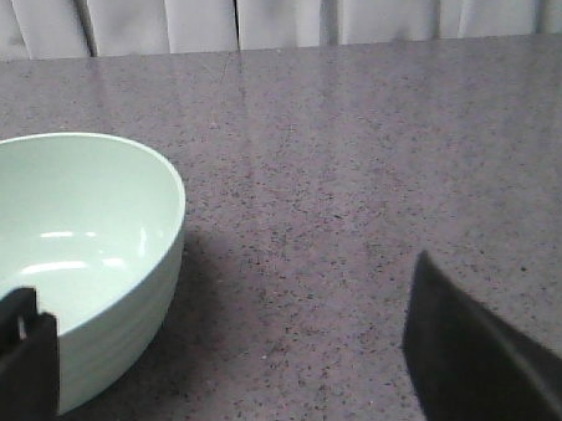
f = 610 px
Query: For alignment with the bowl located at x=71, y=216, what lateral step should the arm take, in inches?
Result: 4.1 in to the left.
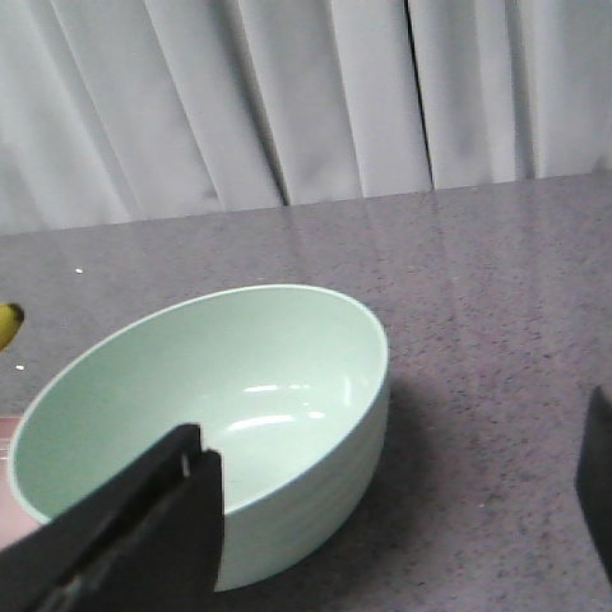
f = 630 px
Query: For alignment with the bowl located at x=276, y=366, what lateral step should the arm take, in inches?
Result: 3.1 in to the left.
